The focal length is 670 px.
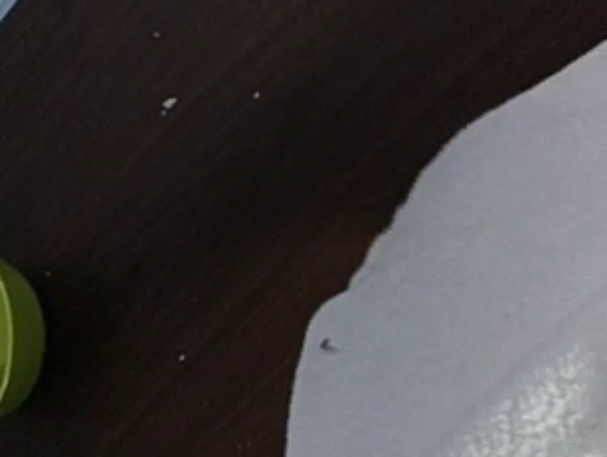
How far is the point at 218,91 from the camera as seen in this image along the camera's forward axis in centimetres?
36.0

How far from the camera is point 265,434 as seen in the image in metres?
0.320

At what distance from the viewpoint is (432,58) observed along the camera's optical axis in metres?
0.319

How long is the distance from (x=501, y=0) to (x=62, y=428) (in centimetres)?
34.1

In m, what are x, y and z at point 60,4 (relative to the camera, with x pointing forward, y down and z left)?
(0.422, -0.155, 0.167)

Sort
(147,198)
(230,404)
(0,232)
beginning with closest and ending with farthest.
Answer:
(230,404)
(147,198)
(0,232)

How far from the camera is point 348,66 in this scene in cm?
33.4

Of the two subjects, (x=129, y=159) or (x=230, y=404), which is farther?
(x=129, y=159)

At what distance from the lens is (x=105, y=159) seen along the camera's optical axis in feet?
1.258

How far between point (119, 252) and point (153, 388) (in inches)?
3.13

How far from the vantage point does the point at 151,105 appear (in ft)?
1.236

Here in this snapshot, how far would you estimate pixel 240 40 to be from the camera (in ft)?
1.184

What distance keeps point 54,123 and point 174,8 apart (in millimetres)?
106

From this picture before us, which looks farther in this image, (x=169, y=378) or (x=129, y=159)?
(x=129, y=159)

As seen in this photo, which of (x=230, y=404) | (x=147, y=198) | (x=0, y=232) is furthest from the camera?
(x=0, y=232)

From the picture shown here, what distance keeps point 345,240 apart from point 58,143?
0.201 metres

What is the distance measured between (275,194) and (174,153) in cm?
6.8

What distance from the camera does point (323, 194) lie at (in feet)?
1.078

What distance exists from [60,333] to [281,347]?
0.146 meters

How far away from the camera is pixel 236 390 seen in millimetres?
330

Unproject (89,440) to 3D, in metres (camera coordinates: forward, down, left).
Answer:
(0.360, 0.121, 0.125)

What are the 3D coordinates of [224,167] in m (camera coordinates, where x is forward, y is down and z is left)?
(0.352, -0.033, 0.042)

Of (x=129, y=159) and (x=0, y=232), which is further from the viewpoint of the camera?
(x=0, y=232)
